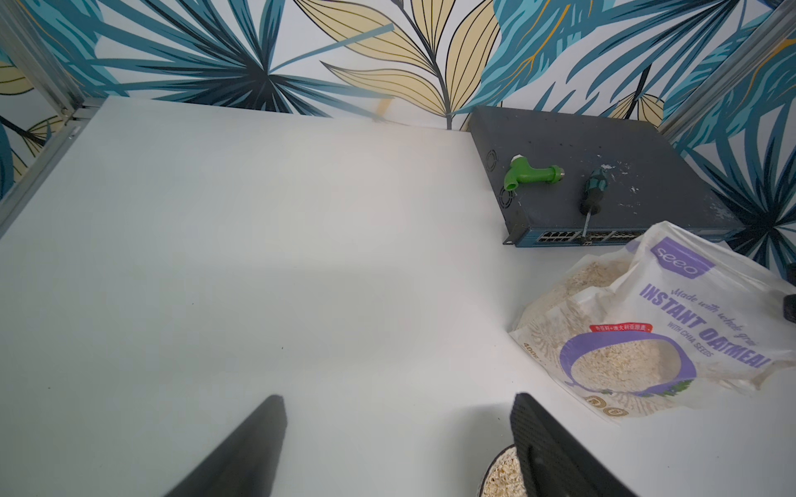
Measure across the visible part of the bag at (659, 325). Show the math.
Physical size ~ 15.0 cm
Opposite edges: (624, 247), (697, 406)
Apparent size = sqrt((697 - 624)**2 + (406 - 247)**2) = 175 px
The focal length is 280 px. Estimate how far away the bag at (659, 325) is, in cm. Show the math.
Distance = focal length * physical size / apparent size = 280 * 15.0 / 175 = 24.0 cm
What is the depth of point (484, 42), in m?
0.479
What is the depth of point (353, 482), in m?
0.258
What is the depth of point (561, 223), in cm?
42.1
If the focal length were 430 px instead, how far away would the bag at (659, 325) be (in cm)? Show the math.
Distance = focal length * physical size / apparent size = 430 * 15.0 / 175 = 36.9 cm
